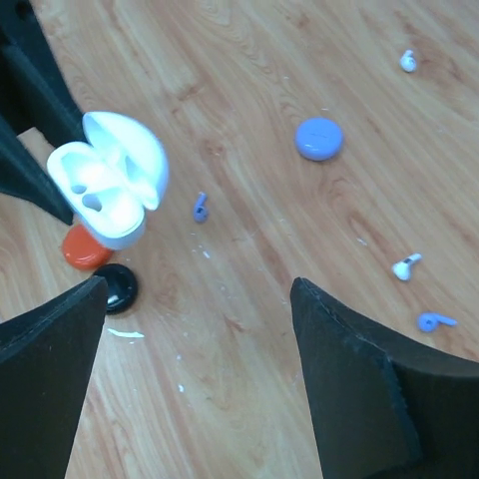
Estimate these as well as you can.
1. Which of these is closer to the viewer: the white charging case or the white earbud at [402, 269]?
white charging case
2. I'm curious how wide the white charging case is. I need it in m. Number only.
0.044
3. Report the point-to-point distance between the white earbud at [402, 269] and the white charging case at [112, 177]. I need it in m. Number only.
0.299
